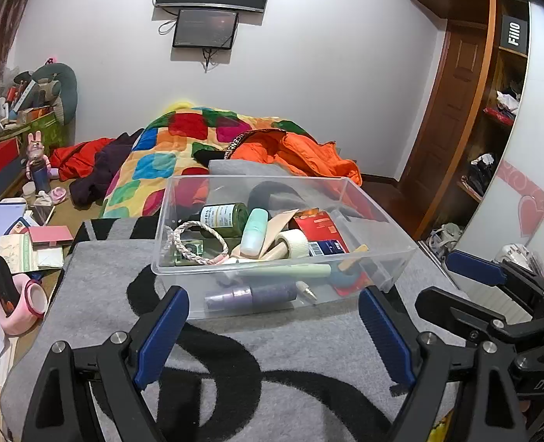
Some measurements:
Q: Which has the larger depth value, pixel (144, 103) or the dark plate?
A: not in frame
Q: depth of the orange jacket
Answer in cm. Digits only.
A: 56
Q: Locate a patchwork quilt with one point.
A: (181, 141)
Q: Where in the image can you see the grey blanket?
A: (274, 381)
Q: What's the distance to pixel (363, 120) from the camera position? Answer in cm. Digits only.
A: 190
